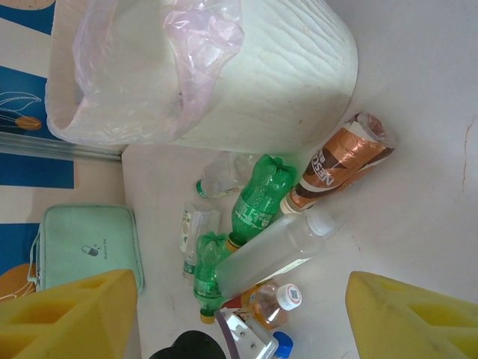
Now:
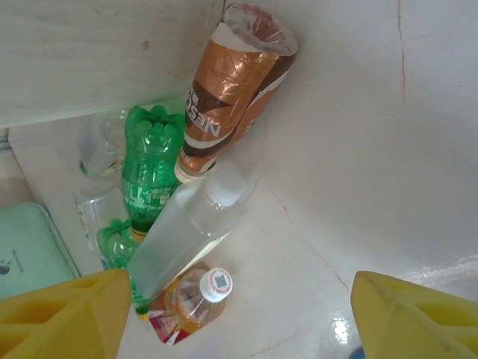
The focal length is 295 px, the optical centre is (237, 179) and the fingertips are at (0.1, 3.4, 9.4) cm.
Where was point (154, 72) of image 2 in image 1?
[294, 137]
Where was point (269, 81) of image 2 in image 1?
[375, 160]
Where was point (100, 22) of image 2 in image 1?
[287, 107]
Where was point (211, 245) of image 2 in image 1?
[295, 263]
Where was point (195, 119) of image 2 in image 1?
[317, 171]
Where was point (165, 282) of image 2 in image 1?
[245, 286]
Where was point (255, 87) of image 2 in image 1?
[365, 161]
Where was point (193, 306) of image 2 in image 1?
[268, 308]
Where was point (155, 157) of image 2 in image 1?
[273, 190]
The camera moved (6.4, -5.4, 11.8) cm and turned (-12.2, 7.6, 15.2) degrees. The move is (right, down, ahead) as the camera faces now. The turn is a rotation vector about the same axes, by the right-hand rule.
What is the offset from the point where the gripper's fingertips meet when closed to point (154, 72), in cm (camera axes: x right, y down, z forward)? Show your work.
Match in image 1: (294, 137)
Lens distortion: small
With the camera's turn undone = (294, 137) rotated by (12.2, -7.6, -15.2) degrees = (235, 62)
Disparity in x = 235 - 154 = 81 px
Pixels from centre = 235 - 237 = -2 px
Depth = (focal length * move right - pixels from centre * move ahead) / disparity = (295 * 6.4 - (-2) * 11.8) / 81 = (1888 - (-23.6)) / 81 = 1911.6 / 81 = 23.6 cm
Right of the camera = (x - centre x) * depth / focal length = (154 - 237) * 23.6 / 295 = -6.6 cm
Down from the camera = (y - centre y) * depth / focal length = (72 - 179) * 23.6 / 295 = -8.6 cm
From the fingertips = (right, down, depth) - fingertips = (-6.6, -8.6, 23.6) - (0.1, 3.4, 9.4) = (-6.7, -12.0, 14.2) cm
Between the fingers? no
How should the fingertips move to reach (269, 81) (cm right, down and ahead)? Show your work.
Match in image 1: (375, 160)
Lens distortion: small
With the camera's turn undone = (375, 160) rotated by (12.2, -7.6, -15.2) degrees = (318, 67)
Disparity in x = 318 - 269 = 49 px
Pixels from centre = 318 - 237 = 81 px
Depth = (focal length * move right - pixels from centre * move ahead) / disparity = (295 * 6.4 - 81 * 11.8) / 49 = (1888 - 955.8) / 49 = 932.2 / 49 = 19.0 cm
Right of the camera = (x - centre x) * depth / focal length = (269 - 237) * 19.0 / 295 = 2.1 cm
Down from the camera = (y - centre y) * depth / focal length = (81 - 179) * 19.0 / 295 = -6.3 cm
From the fingertips = (right, down, depth) - fingertips = (2.1, -6.3, 19.0) - (0.1, 3.4, 9.4) = (2.0, -9.7, 9.6) cm
Between the fingers? no
